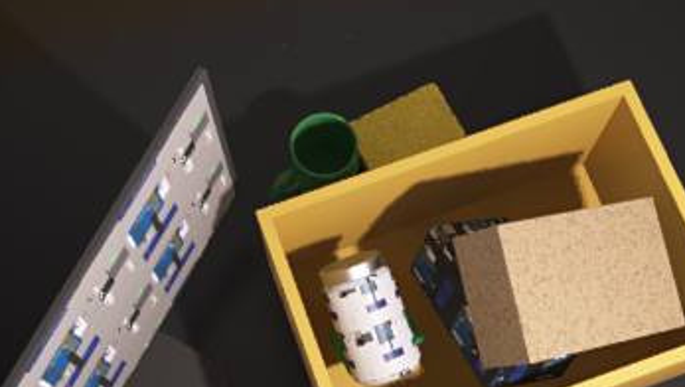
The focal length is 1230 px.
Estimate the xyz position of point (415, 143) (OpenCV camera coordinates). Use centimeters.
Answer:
(8.0, -5.6, 137.1)

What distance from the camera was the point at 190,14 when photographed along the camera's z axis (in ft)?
4.79

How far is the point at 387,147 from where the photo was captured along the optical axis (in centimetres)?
137.0

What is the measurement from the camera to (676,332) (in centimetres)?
129.9

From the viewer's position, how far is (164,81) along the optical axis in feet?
4.71

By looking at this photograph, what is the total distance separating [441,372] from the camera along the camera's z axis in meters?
1.34

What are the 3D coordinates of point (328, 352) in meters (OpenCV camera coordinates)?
(-0.016, 0.172, 1.342)

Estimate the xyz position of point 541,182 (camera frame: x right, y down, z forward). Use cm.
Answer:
(22.2, -1.3, 139.6)

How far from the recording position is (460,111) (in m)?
1.42

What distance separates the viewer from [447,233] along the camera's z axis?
123.4 centimetres

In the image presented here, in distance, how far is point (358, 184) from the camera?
1169 millimetres

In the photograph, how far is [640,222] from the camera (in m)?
1.14
